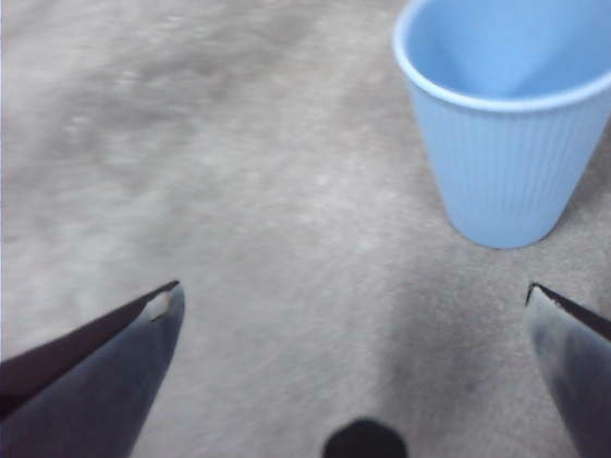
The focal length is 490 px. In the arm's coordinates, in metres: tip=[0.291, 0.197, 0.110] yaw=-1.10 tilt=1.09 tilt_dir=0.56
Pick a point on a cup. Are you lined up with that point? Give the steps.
Cup: at (518, 51)
Spot straight below the gripper: (393, 410)
Offset right in the image: about 0.068 m
Offset up in the image: about 0.117 m
Image right, in the arm's axes = (cos(yaw), sin(yaw)) = (cos(-1.10), sin(-1.10)) = (0.454, -0.891)
Image up, in the arm's axes = (-sin(yaw), cos(yaw)) = (0.891, 0.454)
Move = offset right * image right + offset up * image up = 0.068 * (0.454, -0.891) + 0.117 * (0.891, 0.454) = (0.135, -0.007) m
New position = tip + move = (0.291, 0.197) + (0.135, -0.007) = (0.426, 0.190) m
Distance to move = sqrt(0.135^2 + (-0.007)^2) = 0.135 m
Lined up (within 0.02 m)? 0.135 >= 0.02, so no
